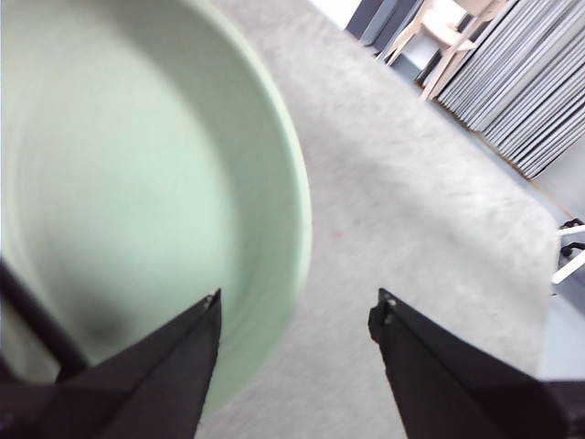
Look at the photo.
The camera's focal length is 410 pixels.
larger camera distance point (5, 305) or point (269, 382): Point (269, 382)
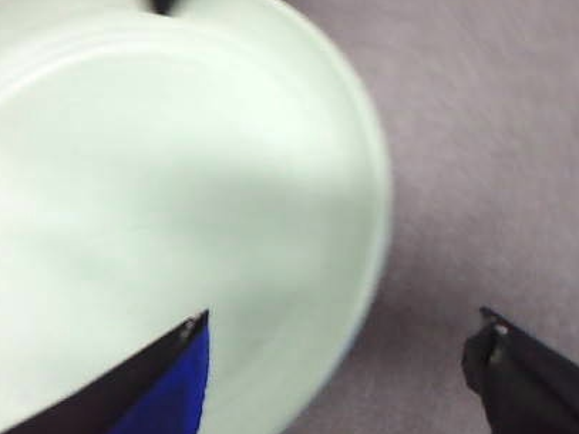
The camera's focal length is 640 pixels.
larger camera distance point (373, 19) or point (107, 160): Point (373, 19)
